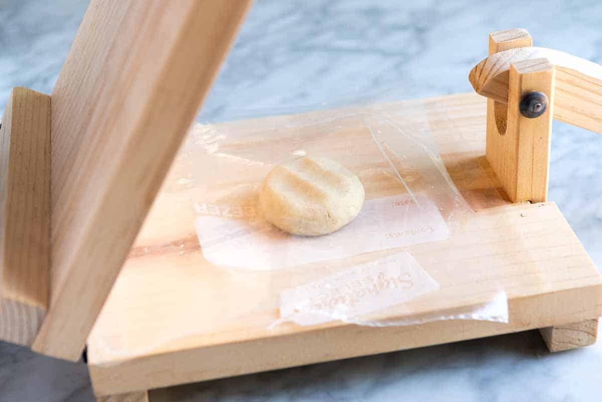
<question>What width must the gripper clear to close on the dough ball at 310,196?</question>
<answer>0.05m</answer>
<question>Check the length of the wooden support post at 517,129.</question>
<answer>0.09m</answer>
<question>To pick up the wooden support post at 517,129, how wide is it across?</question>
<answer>0.03m</answer>
